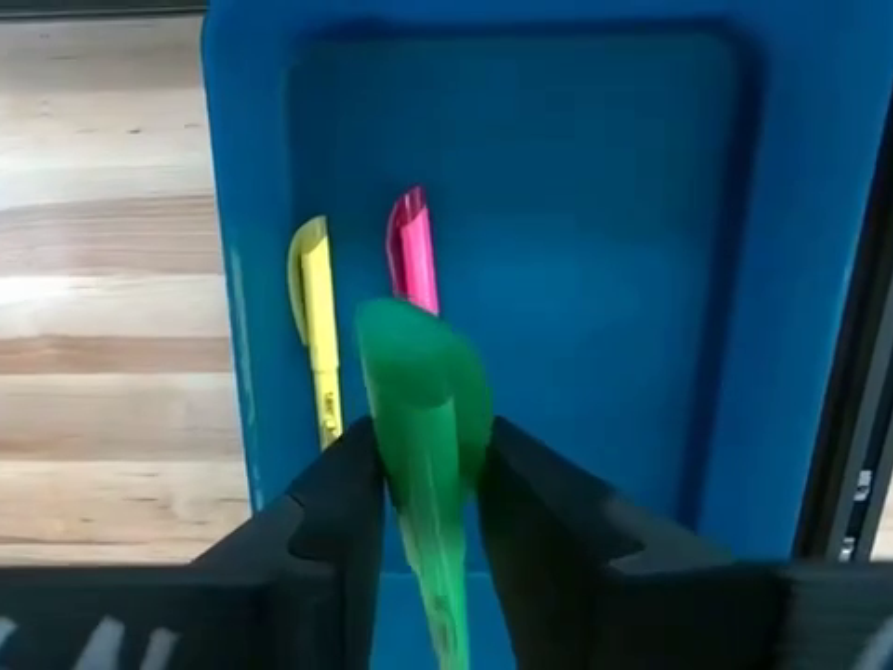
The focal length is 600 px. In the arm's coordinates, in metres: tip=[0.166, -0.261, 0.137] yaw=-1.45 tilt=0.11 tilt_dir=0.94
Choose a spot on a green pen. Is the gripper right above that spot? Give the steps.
Green pen: pixel (426, 447)
Spot straight below the gripper: (435, 438)
Offset right in the picture ≈ -0.001 m
Offset up in the picture ≈ 0.006 m
Picture right, in the arm's axes = (cos(yaw), sin(yaw)) = (cos(-1.45), sin(-1.45)) = (0.121, -0.993)
Picture up, in the arm's axes = (-sin(yaw), cos(yaw)) = (0.993, 0.121)
Move = offset right × picture right + offset up × picture up = -0.001 × (0.121, -0.993) + 0.006 × (0.993, 0.121) = (0.006, 0.002) m
Goal = tip + move = (0.166, -0.261) + (0.006, 0.002) = (0.172, -0.259) m
Length of the move = √(0.006² + 0.002²) = 0.006 m
Lined up (within 0.02 m)? 0.006 < 0.02, so yes
